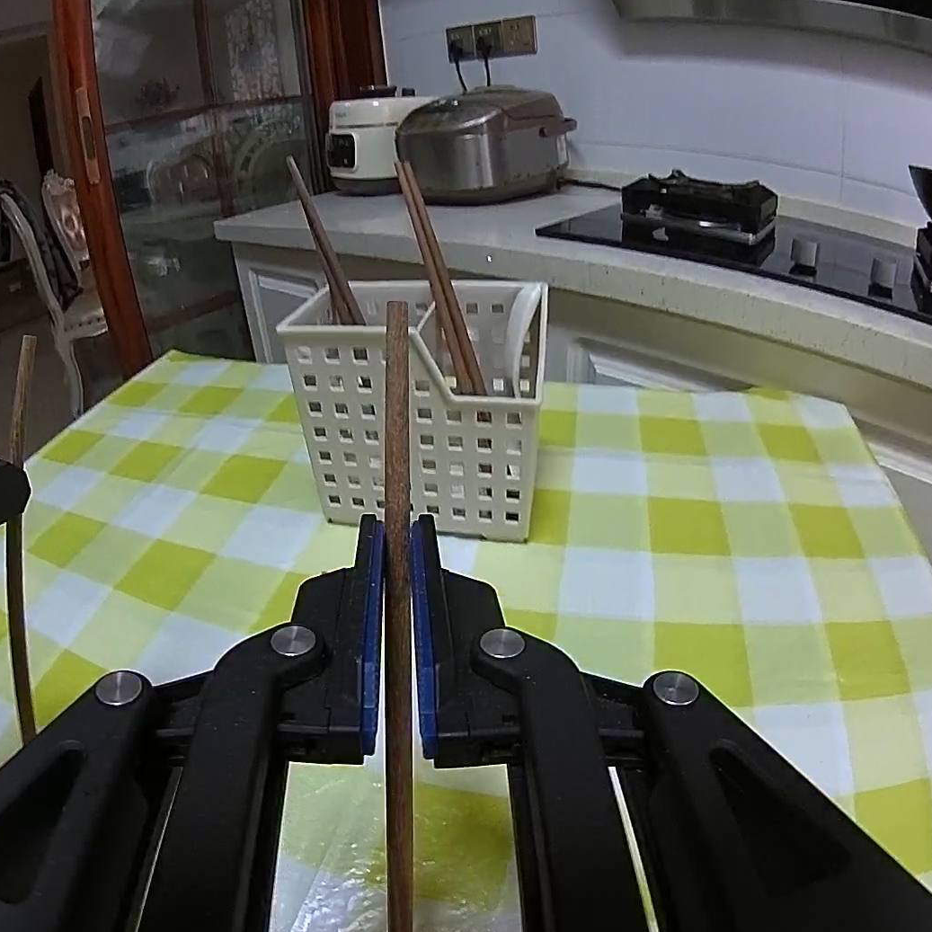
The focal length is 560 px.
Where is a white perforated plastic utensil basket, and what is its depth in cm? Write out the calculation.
Location: (474, 448)
Opposite edges: (297, 401), (539, 412)
Size in the image = √((539 - 297)² + (412 - 401)²) = 242 px
Real size ≈ 14.3 cm
Depth = focal length × real size / size in the image = 560 × 14.3 / 242 = 33.1 cm
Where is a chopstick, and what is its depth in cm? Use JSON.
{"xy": [344, 306], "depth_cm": 37.0}
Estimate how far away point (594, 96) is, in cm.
101.4
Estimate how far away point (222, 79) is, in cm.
120.9
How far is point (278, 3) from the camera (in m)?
1.23
